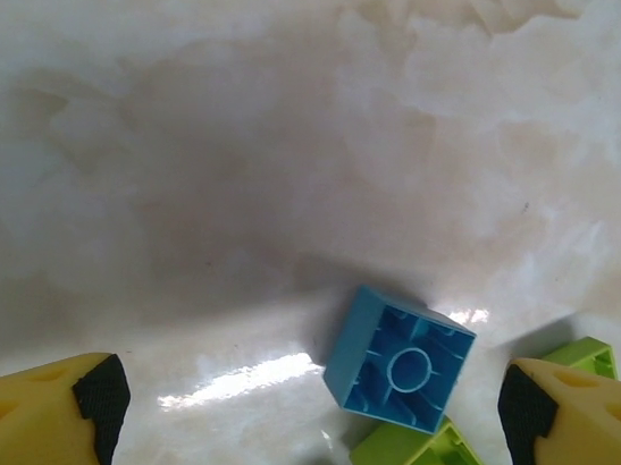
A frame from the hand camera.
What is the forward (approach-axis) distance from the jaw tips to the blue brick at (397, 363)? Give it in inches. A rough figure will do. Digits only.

1

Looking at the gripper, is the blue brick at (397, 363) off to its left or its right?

right

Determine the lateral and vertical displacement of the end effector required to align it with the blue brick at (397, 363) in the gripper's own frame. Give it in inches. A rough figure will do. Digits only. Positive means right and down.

1, 1

